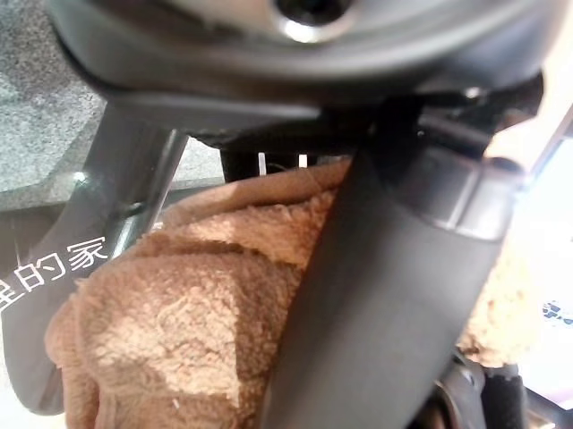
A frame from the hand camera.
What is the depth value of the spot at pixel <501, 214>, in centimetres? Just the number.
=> 6.0
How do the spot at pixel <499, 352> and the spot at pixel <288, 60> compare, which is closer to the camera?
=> spot at pixel <288, 60>
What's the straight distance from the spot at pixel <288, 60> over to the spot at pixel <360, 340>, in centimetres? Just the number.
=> 6.3
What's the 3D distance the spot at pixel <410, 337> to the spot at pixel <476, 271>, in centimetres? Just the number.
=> 2.1
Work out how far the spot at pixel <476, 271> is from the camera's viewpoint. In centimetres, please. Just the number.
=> 6.1
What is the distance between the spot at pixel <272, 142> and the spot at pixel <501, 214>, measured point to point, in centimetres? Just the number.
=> 5.7
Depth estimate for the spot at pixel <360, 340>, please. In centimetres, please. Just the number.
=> 6.7
